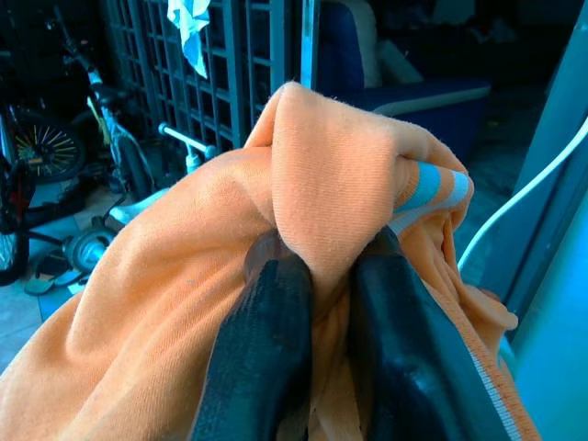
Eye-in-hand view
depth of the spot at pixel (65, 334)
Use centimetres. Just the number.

11.6

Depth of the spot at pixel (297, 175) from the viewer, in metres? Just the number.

0.074

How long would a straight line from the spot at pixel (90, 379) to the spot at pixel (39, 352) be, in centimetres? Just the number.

2.8

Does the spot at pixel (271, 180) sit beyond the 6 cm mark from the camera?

yes

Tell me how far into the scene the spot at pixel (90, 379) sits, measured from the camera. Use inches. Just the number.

4.0

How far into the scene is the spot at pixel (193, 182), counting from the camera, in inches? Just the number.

4.2

